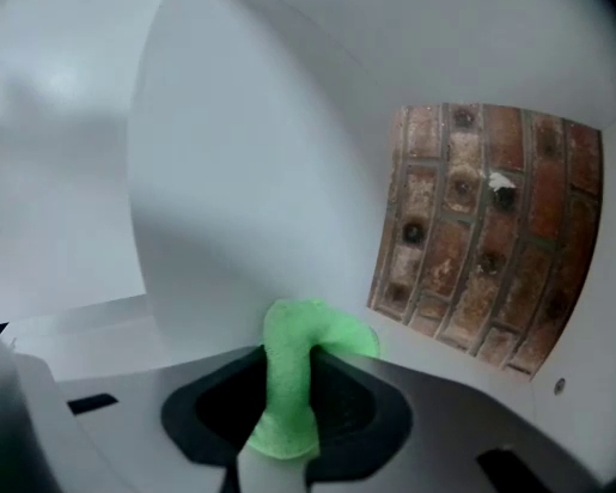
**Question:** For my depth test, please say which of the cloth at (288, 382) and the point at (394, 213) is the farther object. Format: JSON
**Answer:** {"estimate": "point at (394, 213)"}

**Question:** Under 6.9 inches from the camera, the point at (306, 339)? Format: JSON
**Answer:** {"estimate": true}

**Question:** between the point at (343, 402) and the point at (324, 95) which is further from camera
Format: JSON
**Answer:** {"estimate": "point at (324, 95)"}

